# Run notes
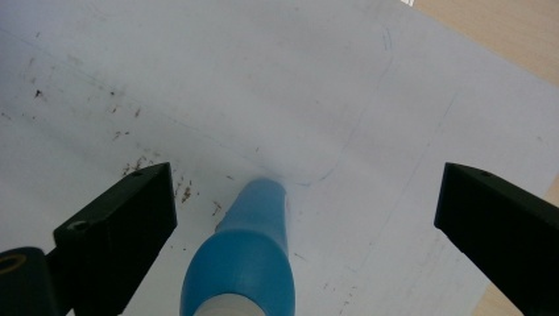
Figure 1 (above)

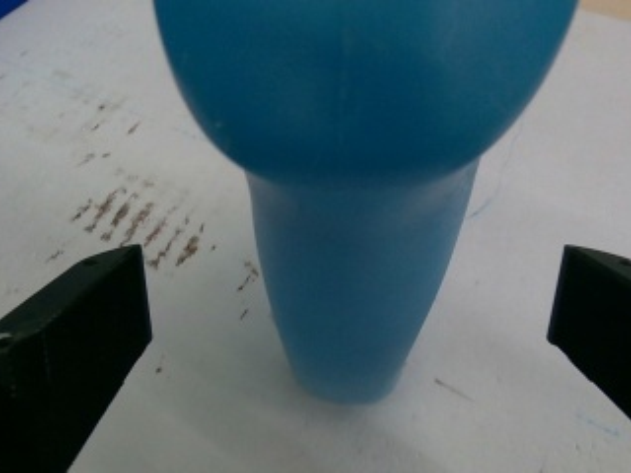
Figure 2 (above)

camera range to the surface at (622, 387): 7.9 cm
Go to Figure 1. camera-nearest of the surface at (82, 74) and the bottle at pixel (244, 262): the bottle at pixel (244, 262)
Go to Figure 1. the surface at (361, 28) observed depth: 27.3 cm
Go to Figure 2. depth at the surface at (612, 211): 20.3 cm
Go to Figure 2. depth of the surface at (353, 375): 12.1 cm
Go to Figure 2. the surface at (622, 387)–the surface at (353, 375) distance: 6.3 cm
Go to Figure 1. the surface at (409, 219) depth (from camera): 28.5 cm
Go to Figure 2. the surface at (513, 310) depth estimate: 18.2 cm
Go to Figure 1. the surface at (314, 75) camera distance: 27.8 cm
